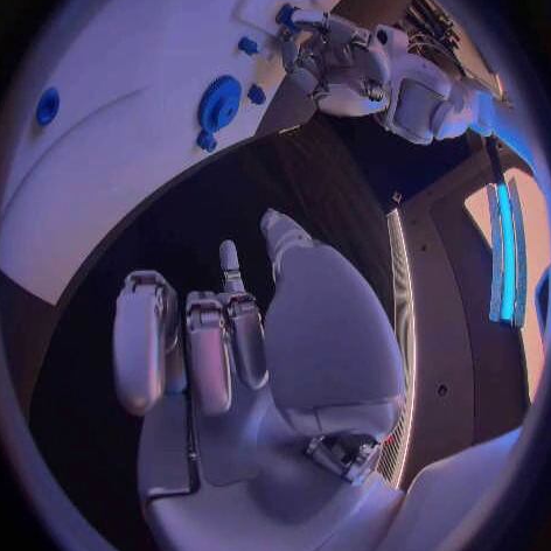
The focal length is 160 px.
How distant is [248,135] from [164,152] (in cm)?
20.7

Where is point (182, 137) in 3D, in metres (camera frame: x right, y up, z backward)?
(-0.105, 0.127, -0.133)

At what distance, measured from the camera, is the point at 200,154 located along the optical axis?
18.9 centimetres

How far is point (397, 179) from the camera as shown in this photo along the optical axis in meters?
1.832

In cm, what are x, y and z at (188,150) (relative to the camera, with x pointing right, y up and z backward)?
(-11.1, 13.0, -15.9)

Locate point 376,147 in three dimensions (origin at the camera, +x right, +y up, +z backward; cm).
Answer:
(154.2, 155.2, -179.6)

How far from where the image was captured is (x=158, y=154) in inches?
4.67

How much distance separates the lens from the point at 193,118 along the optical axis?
12.5 cm

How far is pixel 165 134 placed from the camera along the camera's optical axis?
10.9 centimetres

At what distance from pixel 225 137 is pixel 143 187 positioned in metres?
0.149

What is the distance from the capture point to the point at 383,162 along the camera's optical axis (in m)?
1.837

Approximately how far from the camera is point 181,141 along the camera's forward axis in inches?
5.41

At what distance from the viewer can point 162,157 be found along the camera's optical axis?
12.8 centimetres

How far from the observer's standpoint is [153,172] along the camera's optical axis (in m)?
0.130
